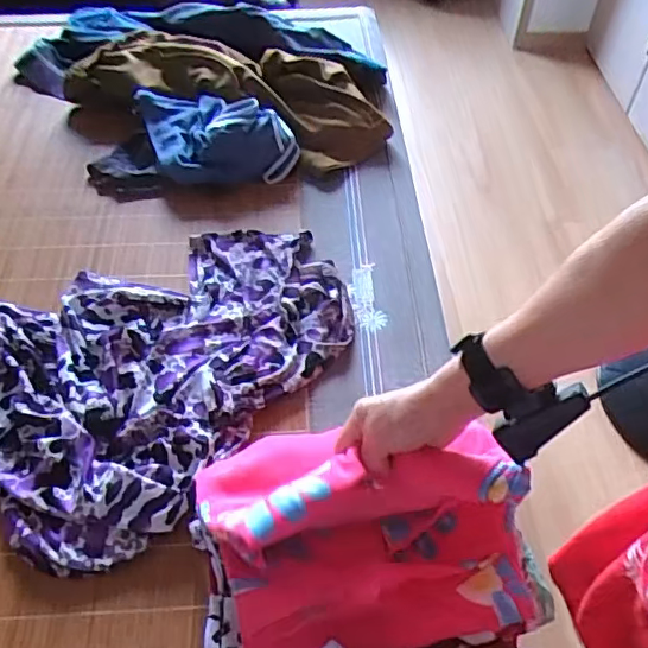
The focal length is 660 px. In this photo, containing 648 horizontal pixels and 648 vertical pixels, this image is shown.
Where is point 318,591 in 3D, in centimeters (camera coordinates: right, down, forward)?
(-0.4, 20.7, 51.2)

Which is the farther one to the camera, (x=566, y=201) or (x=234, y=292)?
(x=566, y=201)

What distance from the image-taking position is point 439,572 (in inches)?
21.40

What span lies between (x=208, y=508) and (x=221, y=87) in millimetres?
716

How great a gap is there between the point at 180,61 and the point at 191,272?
1.347ft

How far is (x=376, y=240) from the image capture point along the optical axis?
35.95 inches

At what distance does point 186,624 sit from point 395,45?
212.6 cm

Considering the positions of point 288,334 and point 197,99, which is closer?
point 288,334

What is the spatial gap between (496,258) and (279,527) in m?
1.506

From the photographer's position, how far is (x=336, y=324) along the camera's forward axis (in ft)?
2.673

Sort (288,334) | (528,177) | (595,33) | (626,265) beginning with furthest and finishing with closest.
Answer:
(595,33), (528,177), (288,334), (626,265)

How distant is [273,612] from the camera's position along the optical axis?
502 mm

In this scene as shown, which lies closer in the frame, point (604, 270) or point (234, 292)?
point (604, 270)

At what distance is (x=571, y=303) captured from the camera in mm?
429

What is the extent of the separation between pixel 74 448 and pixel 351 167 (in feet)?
1.895

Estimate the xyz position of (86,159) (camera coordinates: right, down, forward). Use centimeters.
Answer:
(-37.1, -25.7, 103.4)

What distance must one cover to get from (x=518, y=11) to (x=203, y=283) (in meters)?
1.998

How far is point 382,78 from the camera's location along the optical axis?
45.23 inches

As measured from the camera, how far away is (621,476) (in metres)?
1.327

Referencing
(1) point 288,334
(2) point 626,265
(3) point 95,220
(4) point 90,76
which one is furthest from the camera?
(4) point 90,76

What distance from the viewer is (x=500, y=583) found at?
53.8 cm

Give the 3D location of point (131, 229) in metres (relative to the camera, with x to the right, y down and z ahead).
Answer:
(-0.274, -0.134, 0.941)

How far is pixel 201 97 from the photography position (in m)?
1.043
